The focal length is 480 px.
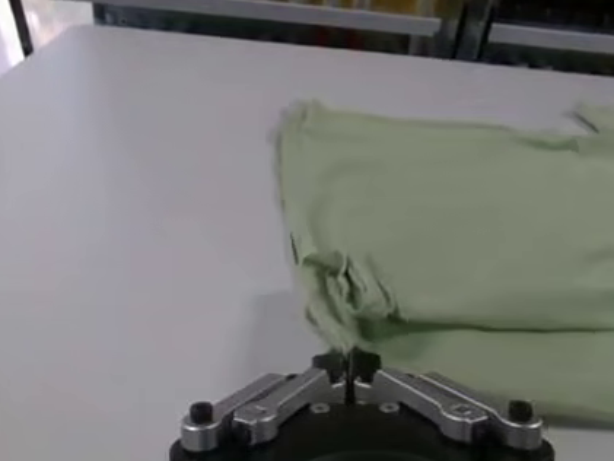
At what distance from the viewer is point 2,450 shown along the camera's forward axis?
0.657ft

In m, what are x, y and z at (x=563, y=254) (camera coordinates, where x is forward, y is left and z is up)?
(0.328, -0.179, -0.017)

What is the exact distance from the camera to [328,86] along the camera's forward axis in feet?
1.785

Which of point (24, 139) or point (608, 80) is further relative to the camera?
point (608, 80)

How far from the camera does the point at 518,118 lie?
526 mm

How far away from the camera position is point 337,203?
0.363 metres

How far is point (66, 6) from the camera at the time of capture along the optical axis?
155.5cm

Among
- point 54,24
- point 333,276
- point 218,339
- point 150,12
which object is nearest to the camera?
point 218,339

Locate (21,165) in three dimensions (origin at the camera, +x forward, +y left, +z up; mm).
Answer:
(370, 218, 49)

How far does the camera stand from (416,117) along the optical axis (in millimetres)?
502

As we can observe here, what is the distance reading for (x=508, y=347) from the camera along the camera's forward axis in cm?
26.7

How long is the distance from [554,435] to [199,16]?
127.6cm

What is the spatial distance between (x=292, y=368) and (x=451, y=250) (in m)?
0.144

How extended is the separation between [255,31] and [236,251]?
1112 millimetres

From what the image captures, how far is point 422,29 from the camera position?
1102mm

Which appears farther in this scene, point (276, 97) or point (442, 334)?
point (276, 97)

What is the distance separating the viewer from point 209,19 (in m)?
1.259

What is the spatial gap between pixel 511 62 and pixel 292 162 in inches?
45.44

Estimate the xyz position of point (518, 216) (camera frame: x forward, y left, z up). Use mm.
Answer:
(366, -164, 11)

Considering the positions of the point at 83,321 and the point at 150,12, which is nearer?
the point at 83,321

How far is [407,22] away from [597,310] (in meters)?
0.955

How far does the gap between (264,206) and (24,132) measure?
223 millimetres

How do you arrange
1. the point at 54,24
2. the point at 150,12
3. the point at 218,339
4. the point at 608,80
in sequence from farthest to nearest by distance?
1. the point at 54,24
2. the point at 150,12
3. the point at 608,80
4. the point at 218,339
